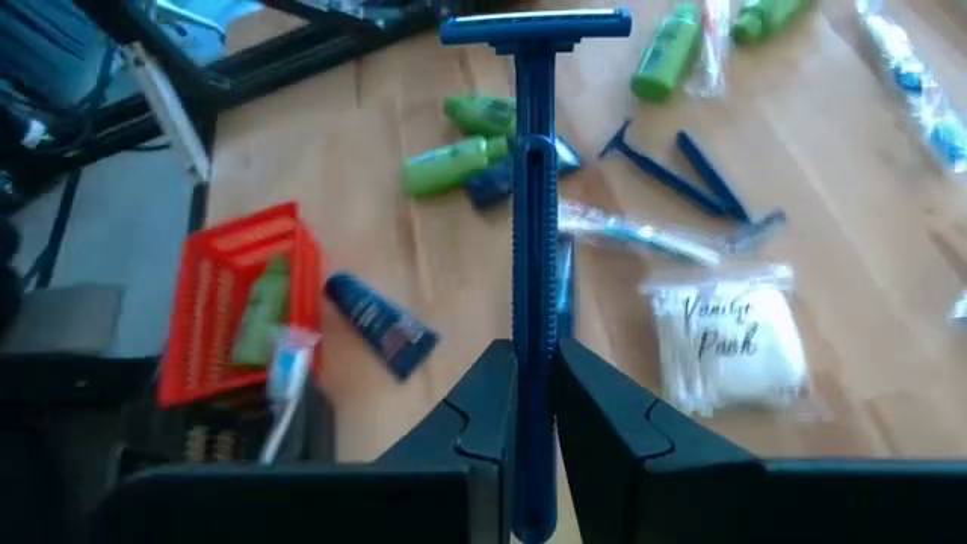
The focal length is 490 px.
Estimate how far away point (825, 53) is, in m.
0.41
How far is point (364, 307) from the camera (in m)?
0.39
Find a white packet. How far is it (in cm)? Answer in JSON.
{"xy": [730, 342], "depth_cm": 30.6}
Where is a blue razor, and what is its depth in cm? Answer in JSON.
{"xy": [535, 35], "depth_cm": 9.4}
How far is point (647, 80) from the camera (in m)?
0.42
